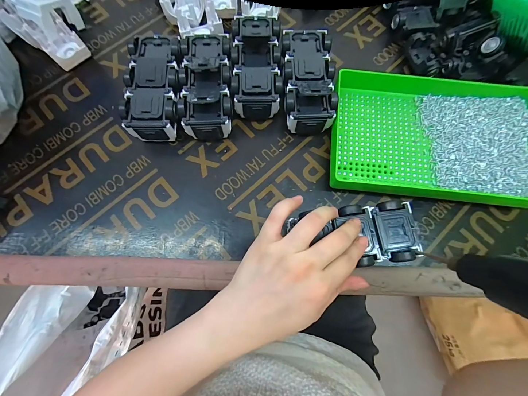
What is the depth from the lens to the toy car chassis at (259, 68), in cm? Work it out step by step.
Edge pixels: (257, 16), (256, 120)
Real size across the line of sight ≈ 13.5 cm
Size in pixels = sqrt((257 - 256)^2 + (120 - 16)^2) = 104 px
Focal length ≈ 240 px
Depth = focal length * real size / size in pixels = 240 * 13.5 / 104 = 31.2 cm
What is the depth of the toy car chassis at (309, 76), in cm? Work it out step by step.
Edge pixels: (307, 30), (312, 134)
Real size across the line of sight ≈ 13.2 cm
Size in pixels = sqrt((312 - 307)^2 + (134 - 30)^2) = 104 px
Depth = focal length * real size / size in pixels = 240 * 13.2 / 104 = 30.5 cm
